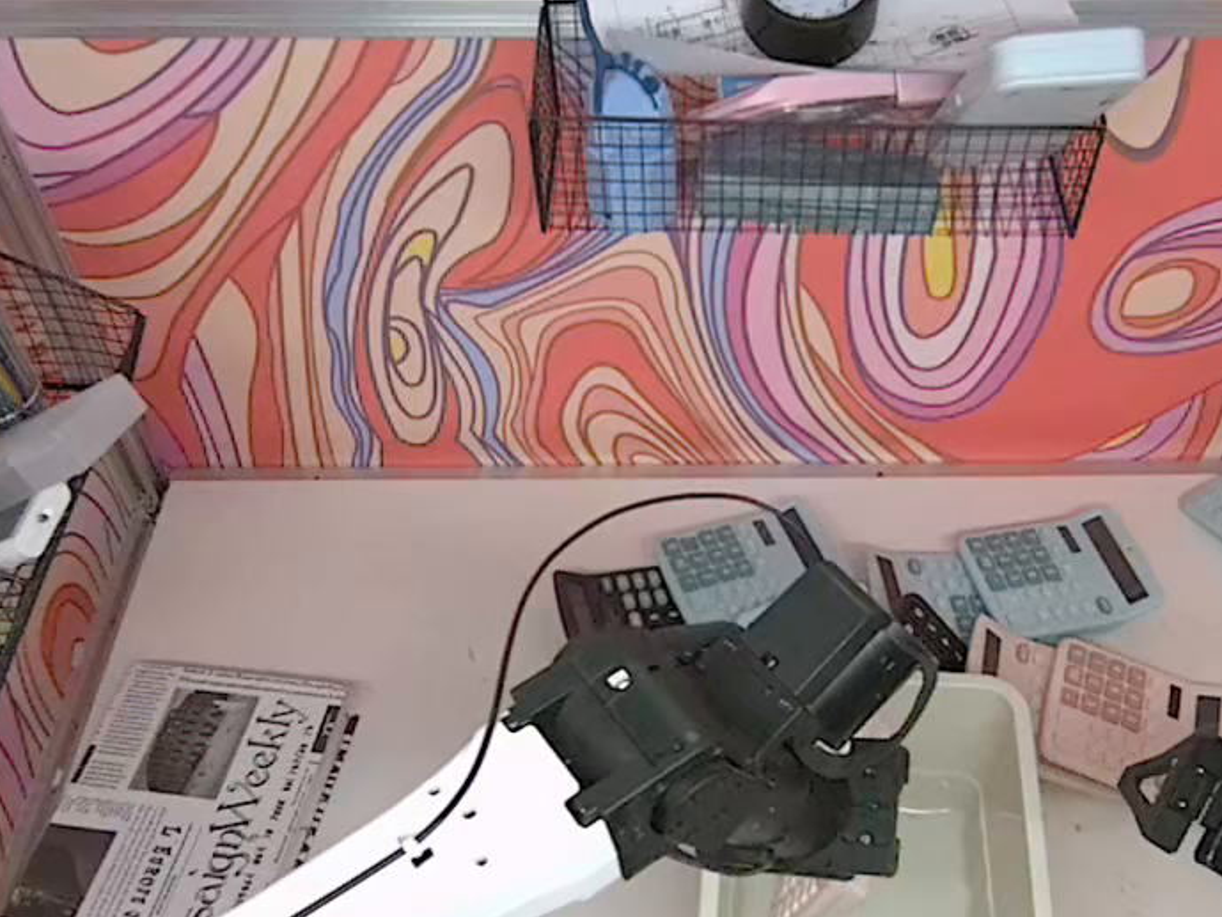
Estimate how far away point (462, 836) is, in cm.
45.6
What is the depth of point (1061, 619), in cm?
108.0
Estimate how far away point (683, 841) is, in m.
0.488
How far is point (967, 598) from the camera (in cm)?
110.7
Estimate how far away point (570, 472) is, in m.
1.265
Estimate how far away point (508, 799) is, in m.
0.461
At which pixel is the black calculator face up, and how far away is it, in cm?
(611, 603), 109.9 cm
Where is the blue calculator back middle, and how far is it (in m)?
(1065, 577), 1.110 m
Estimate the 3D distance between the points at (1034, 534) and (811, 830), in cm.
62.1
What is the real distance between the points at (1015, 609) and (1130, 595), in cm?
10.1
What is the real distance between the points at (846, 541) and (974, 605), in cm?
13.7
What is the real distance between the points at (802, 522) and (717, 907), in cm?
44.3
